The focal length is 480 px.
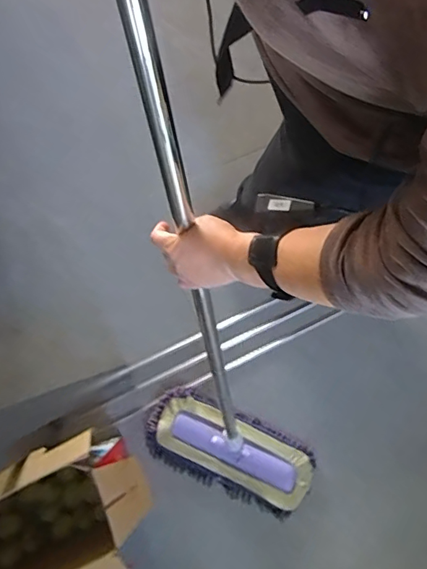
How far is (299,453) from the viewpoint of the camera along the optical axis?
114.5 cm

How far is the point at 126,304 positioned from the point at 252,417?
397 mm

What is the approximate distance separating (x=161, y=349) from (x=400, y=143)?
90.4 cm

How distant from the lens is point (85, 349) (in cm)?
119.6

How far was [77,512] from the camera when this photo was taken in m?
1.133

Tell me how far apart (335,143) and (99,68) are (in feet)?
3.795

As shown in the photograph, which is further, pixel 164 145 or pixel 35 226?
pixel 35 226

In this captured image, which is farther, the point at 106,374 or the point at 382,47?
the point at 106,374

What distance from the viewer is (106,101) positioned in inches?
51.09

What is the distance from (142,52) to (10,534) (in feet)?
3.613

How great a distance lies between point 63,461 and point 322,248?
2.408 feet

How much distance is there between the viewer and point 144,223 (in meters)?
1.268

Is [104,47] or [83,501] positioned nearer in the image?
[83,501]

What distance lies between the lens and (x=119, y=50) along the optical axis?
1.314 meters

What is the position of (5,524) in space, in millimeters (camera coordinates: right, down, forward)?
(-427, 479, 1152)

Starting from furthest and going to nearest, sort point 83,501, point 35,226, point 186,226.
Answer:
point 35,226, point 83,501, point 186,226

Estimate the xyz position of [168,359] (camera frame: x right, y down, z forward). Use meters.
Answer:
(-0.102, 0.161, 1.185)

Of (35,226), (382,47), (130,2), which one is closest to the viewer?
(382,47)

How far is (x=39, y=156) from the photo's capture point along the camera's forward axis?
129.1 cm

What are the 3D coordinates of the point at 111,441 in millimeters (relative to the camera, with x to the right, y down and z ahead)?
(-217, 323, 1148)

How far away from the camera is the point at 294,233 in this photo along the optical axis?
455 millimetres

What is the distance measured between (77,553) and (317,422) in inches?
21.28

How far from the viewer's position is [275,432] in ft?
3.807
